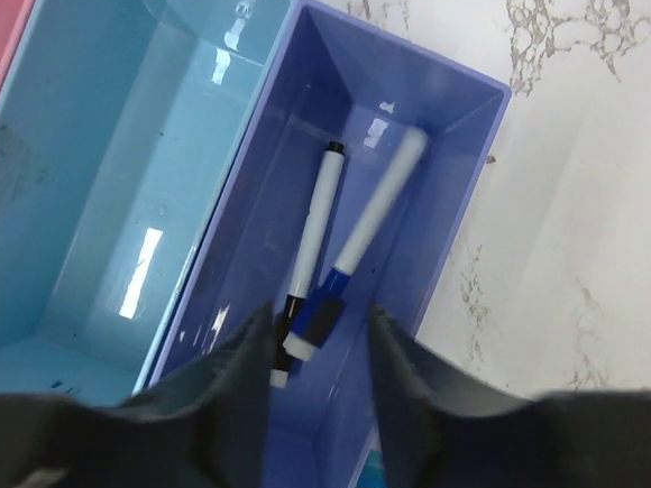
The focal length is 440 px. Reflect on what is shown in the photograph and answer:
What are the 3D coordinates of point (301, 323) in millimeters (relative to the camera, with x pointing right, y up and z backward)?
(-11, -35, -192)

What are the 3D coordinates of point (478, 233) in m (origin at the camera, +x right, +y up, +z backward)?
(0.074, 0.005, -0.213)

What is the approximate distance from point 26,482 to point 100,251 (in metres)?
0.194

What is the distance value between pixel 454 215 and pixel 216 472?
0.370ft

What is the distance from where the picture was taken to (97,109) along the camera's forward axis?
7.06 inches

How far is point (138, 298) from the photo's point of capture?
0.207 m

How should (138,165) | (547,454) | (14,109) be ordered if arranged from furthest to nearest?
(138,165) → (14,109) → (547,454)

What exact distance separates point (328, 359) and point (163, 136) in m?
0.131

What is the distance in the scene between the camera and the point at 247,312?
20.6 cm

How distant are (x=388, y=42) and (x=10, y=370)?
182mm

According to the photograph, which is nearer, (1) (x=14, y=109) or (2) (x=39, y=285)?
(1) (x=14, y=109)

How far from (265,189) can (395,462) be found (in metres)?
0.145

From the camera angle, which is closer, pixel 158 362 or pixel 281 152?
pixel 158 362

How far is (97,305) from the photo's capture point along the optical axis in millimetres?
205

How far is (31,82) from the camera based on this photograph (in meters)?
0.138

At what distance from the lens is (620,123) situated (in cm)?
21.5

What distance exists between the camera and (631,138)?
215 millimetres

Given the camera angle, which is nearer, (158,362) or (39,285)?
(158,362)

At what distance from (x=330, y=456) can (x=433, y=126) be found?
14.9 cm

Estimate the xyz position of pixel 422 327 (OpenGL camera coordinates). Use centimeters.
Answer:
(4.7, -4.0, -21.2)

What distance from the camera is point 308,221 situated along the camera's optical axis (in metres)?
0.204

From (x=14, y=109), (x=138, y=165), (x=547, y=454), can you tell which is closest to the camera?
(x=547, y=454)

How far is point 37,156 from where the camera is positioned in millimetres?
153
